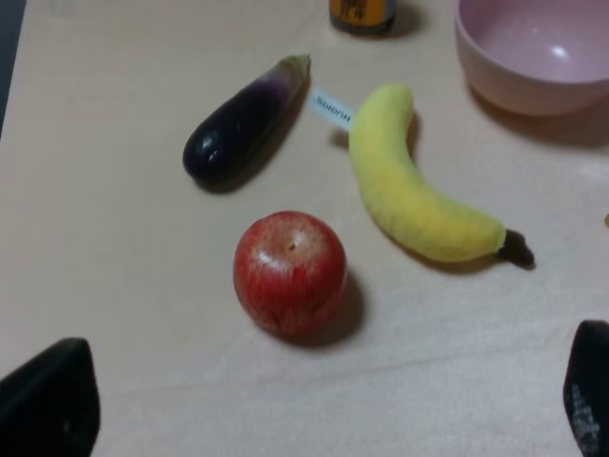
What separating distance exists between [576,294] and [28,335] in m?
0.372

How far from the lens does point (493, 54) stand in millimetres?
493

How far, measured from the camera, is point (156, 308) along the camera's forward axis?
398mm

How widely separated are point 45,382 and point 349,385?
0.937 feet

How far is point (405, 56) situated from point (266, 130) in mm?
162

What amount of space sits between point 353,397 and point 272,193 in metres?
0.170

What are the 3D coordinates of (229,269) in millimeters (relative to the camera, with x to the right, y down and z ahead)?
(-57, 28, 415)

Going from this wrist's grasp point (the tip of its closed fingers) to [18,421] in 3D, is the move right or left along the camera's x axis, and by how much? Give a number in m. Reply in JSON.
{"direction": "left", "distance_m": 0.050}

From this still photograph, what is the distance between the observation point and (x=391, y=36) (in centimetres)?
54.3

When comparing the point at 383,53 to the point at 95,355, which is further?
the point at 383,53

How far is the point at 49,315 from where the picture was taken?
39.5cm

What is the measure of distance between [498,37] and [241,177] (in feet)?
0.818

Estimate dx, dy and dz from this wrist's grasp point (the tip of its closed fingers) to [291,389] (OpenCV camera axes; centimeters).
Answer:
(-1.5, 7.0, 24.2)

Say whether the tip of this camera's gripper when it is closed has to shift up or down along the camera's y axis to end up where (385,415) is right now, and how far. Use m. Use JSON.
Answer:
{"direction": "down", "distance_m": 0.083}

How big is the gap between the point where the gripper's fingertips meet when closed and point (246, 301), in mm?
233

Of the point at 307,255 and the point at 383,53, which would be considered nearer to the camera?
the point at 307,255

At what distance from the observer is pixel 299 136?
48.1 cm

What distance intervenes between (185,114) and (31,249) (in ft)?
0.541

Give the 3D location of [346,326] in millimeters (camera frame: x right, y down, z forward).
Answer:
(25, 64, 391)

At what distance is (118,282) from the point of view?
1.343ft

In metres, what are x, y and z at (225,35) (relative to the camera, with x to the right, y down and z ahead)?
(-0.080, -0.185, 0.550)

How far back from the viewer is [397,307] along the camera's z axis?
0.399 meters

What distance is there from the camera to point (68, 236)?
0.431 m

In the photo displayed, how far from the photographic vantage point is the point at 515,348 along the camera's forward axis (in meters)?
0.382
